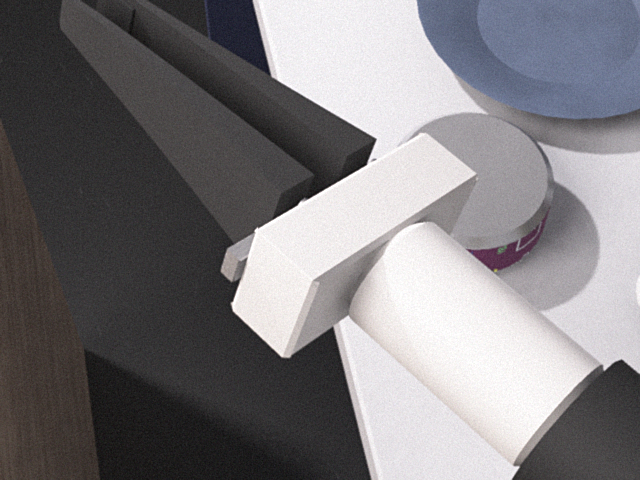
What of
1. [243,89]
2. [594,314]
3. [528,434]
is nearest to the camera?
[528,434]

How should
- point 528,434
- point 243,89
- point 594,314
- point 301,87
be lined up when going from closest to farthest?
point 528,434 → point 243,89 → point 594,314 → point 301,87

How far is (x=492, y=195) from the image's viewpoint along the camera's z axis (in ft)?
2.010

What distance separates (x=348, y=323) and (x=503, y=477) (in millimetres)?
109

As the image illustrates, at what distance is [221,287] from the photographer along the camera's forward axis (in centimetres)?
142.6

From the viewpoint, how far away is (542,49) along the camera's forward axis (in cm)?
70.3

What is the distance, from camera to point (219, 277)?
4.703 feet

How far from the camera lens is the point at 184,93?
1.317 ft

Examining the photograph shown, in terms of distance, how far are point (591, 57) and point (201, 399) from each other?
0.766 meters

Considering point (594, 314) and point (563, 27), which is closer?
point (594, 314)

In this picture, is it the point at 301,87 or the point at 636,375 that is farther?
the point at 301,87

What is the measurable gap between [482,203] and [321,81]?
0.138 meters

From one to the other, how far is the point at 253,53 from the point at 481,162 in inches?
23.04

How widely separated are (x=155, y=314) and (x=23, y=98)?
371 mm

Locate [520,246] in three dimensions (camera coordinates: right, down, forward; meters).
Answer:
(0.101, 0.003, 0.613)

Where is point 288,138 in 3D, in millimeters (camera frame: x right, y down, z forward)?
(-11, -34, 411)

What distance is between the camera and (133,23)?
0.442m

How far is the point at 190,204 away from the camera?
148.7 cm

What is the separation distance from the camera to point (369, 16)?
721 mm

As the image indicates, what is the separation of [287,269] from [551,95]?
358 millimetres

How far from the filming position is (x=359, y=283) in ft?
1.232

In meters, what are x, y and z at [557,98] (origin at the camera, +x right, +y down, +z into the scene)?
(0.132, -0.079, 0.674)

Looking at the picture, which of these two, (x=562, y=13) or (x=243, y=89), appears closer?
(x=243, y=89)
